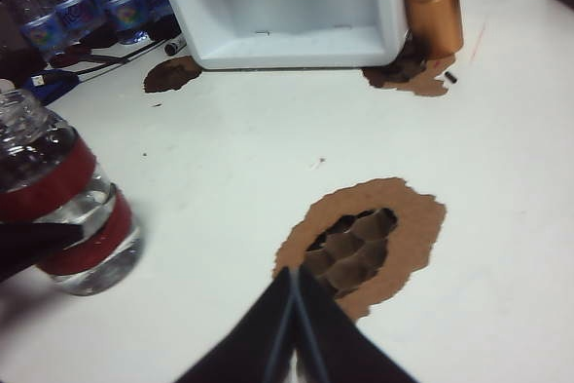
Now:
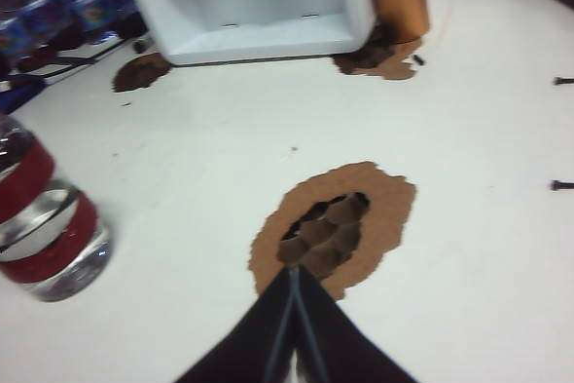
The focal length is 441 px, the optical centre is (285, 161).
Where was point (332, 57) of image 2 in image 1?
[363, 69]
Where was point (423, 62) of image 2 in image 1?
[455, 80]
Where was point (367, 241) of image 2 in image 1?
[393, 258]
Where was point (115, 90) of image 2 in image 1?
[146, 90]
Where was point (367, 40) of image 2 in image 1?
[398, 54]
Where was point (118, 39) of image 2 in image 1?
[150, 40]
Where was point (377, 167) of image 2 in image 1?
[406, 184]
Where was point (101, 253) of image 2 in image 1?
[131, 252]
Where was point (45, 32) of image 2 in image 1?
[79, 30]
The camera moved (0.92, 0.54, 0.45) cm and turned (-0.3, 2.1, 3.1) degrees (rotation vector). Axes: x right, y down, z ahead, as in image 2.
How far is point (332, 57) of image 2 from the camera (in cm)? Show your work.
In image 1: (363, 69)
Lens distortion: small
Corrected for the turn = (363, 69) rotated by (0.3, -2.1, -3.1) degrees = (341, 63)
Parallax in x = 341 - 332 = 9 px, too small to triangulate
Estimated depth: about 43.6 cm
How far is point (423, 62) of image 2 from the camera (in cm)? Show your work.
In image 1: (455, 80)
Lens distortion: small
Corrected for the turn = (455, 80) rotated by (0.3, -2.1, -3.1) degrees = (432, 70)
Parallax in x = 432 - 423 = 9 px, too small to triangulate
Estimated depth: about 38.3 cm
